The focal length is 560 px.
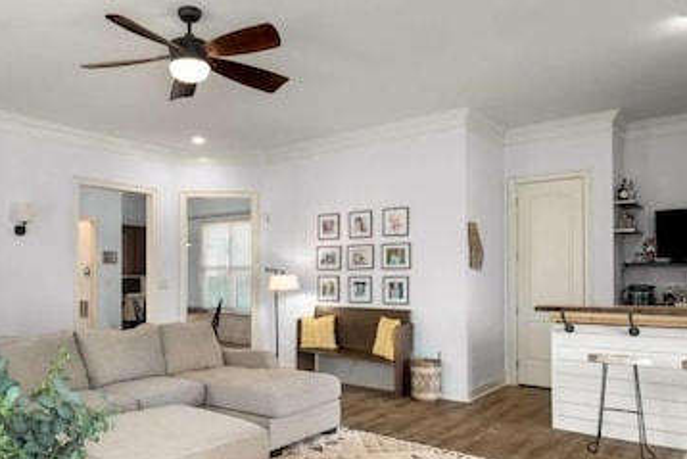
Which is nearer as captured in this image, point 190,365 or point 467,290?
point 190,365

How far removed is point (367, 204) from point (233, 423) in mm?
3606

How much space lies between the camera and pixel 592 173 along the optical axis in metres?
5.88

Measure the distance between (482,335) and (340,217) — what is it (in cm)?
192

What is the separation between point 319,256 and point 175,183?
1.94 meters

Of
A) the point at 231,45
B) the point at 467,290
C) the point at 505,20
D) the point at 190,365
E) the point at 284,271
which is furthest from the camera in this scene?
the point at 284,271

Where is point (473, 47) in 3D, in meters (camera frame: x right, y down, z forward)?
(0.83, -1.20, 3.94)

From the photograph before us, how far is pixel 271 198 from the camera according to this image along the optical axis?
6879 mm

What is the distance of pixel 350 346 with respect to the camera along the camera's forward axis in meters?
6.02

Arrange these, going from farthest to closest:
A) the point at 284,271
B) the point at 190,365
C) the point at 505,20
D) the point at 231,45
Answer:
1. the point at 284,271
2. the point at 190,365
3. the point at 505,20
4. the point at 231,45

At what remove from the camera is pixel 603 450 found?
4.10 meters

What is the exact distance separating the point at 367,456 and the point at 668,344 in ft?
7.45

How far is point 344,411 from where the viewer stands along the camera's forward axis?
4.98m

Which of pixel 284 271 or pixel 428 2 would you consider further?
pixel 284 271

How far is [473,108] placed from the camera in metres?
5.40

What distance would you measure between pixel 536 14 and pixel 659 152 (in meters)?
3.32

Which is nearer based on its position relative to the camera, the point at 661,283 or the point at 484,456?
the point at 484,456

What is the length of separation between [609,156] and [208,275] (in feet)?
23.0

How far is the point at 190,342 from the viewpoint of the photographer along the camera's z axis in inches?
177

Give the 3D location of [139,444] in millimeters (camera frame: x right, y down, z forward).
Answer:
(-971, 1020, 2507)

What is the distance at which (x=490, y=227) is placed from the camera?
609 cm

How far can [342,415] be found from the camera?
483cm

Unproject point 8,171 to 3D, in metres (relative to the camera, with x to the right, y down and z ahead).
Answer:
(-3.10, -0.53, 4.86)
